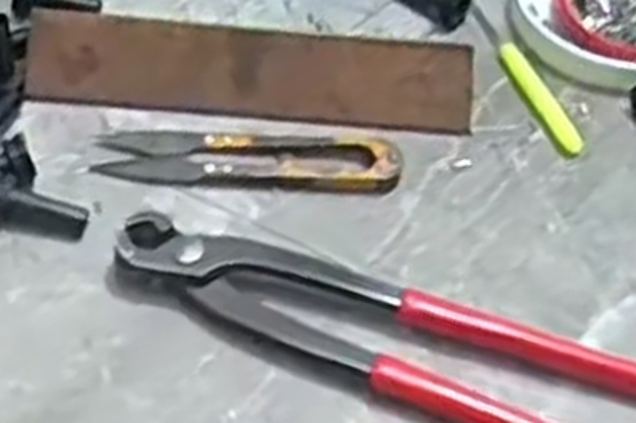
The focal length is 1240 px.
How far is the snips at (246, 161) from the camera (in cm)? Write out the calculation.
Edges: (95, 163), (402, 169)
True size ≈ 11.9 cm
Apparent size = √((402 - 95)² + (169 - 163)²) = 307 px
Depth = focal length × true size / apparent size = 1240 × 11.9 / 307 = 48.1 cm
